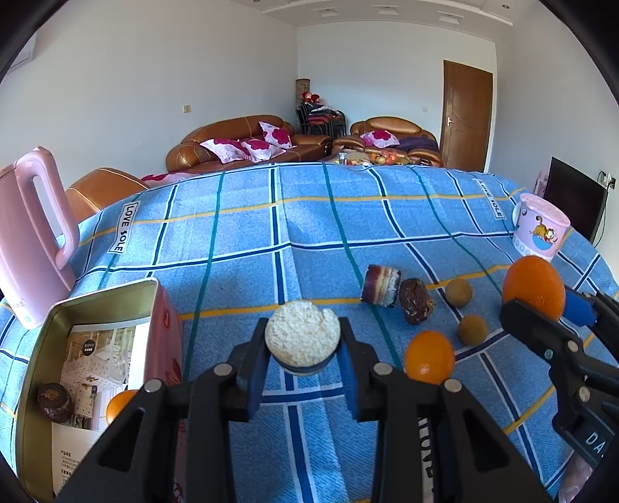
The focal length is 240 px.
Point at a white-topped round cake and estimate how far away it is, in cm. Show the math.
Location: (303, 337)
Edges: (270, 316), (333, 354)
Size in the image = √((333 − 270)² + (354 − 316)²) = 74 px
Real size ≈ 3.2 cm
Distance from the camera = focal length × real size / size in the image = 240 × 3.2 / 74 = 10.4 cm
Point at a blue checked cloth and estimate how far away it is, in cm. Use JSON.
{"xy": [310, 232], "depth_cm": 27.2}
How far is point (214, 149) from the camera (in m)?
1.912
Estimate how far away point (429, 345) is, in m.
0.130
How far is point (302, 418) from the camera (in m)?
0.122
